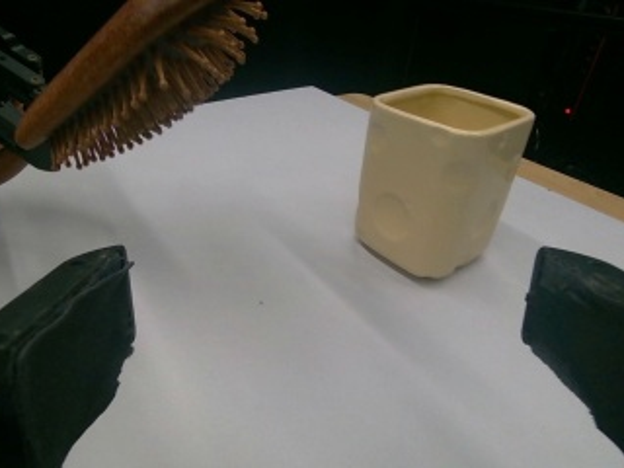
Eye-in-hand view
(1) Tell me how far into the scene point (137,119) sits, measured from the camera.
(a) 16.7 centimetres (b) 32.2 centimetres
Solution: a
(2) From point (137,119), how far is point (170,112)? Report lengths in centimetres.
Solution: 1.5 centimetres.
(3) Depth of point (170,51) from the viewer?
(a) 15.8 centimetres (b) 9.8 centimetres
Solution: a
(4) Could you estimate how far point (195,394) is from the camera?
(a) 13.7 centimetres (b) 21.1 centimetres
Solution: b
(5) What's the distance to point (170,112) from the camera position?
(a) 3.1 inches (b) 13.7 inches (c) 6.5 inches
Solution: c
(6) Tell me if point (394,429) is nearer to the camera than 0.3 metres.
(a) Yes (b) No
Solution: a
